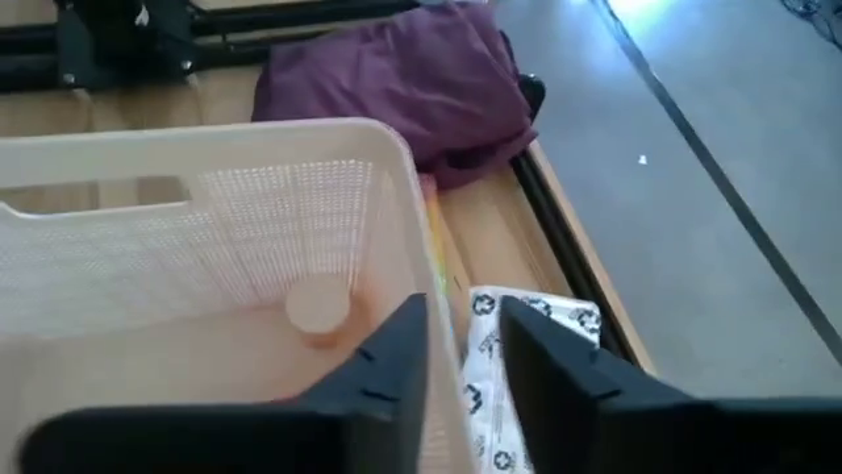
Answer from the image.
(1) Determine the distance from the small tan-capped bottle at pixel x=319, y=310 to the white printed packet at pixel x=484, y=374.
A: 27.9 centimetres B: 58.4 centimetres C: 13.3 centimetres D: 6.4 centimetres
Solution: C
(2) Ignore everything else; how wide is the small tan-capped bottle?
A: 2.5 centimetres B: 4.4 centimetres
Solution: B
